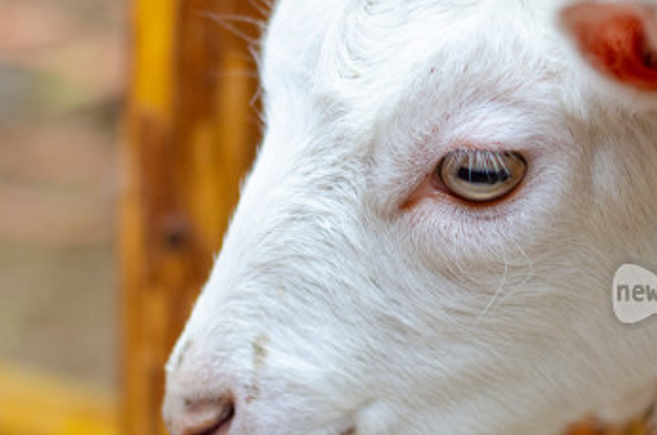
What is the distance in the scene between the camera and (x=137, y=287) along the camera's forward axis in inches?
93.6

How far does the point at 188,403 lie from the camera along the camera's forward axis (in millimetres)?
1603

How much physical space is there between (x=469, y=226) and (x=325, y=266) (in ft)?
0.46

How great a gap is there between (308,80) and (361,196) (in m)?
0.12

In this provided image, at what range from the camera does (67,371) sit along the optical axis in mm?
4335

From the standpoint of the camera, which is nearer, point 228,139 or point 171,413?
point 171,413

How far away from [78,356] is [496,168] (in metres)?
3.01

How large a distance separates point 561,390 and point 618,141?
275mm

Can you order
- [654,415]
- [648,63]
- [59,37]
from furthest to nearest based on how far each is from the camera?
[59,37], [654,415], [648,63]

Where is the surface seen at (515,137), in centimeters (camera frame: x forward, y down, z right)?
(152, -7, 17)

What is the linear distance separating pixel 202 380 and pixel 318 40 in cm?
34

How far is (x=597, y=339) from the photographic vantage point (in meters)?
1.66

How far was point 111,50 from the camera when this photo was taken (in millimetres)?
5658

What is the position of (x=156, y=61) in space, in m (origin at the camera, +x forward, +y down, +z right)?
(2.29, -0.21, -0.23)

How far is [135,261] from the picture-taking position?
2.37m

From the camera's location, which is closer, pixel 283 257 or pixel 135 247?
pixel 283 257

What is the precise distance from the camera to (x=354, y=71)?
1.56 metres

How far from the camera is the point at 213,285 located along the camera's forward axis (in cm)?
163

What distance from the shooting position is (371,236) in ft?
5.22

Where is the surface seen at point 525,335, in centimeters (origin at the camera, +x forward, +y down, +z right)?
(164, 11, 19)

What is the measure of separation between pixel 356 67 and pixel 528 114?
0.16 m

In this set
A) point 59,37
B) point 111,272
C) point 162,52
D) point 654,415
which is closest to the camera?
point 654,415

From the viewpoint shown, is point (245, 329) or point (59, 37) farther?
point (59, 37)
